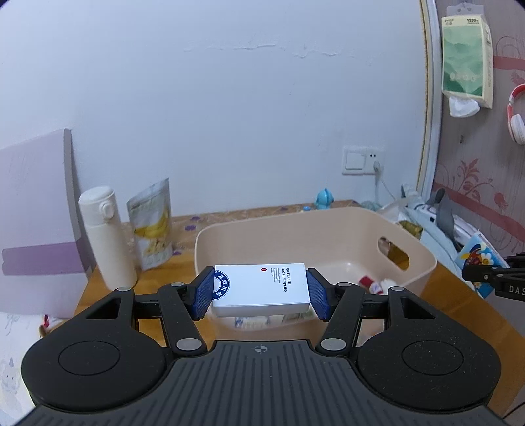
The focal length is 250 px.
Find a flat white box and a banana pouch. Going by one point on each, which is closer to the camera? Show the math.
Flat white box: at (261, 288), depth ≈ 13.3 cm
Banana pouch: at (152, 225), depth ≈ 42.5 cm
Depths: 13.3 < 42.5
Closer to the camera: flat white box
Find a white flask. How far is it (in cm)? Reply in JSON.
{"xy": [107, 239], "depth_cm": 32.6}
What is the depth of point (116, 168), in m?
0.56
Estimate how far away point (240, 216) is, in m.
0.66
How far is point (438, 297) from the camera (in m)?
0.34
